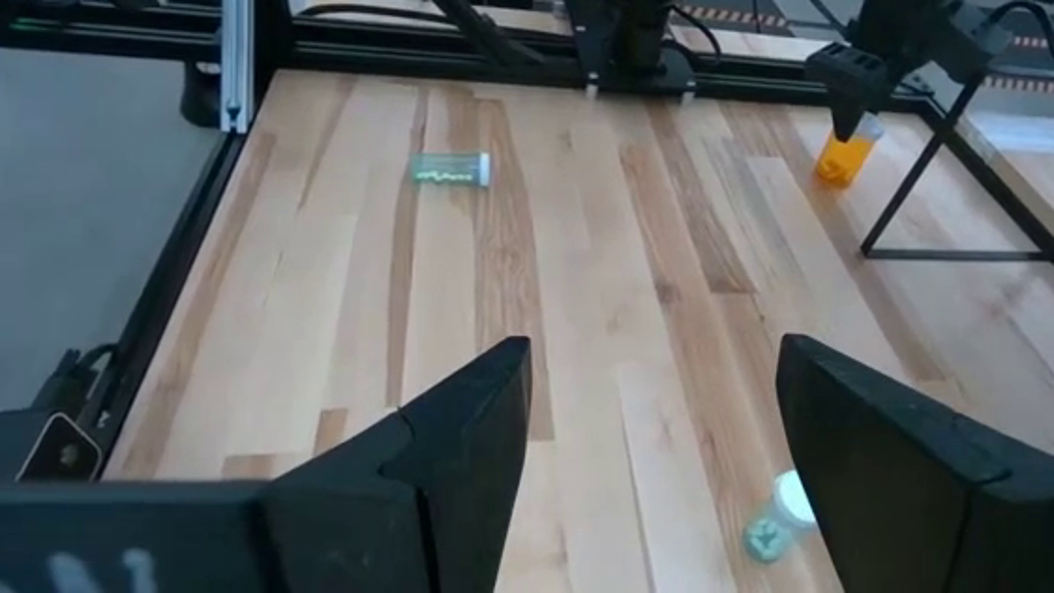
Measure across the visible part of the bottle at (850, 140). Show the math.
True size ≈ 7.4 cm
Edges: (826, 180), (868, 113)
Size in the image = sqrt((868 - 826)^2 + (180 - 113)^2) = 79 px
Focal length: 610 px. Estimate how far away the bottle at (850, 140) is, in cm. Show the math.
Distance from the camera = focal length * true size / size in the image = 610 * 7.4 / 79 = 57.1 cm
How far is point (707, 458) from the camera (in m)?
0.37
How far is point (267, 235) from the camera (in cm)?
43.4
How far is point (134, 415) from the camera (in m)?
0.33
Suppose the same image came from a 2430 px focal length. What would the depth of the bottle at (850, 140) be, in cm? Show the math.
Distance from the camera = focal length * true size / size in the image = 2430 * 7.4 / 79 = 227.6 cm
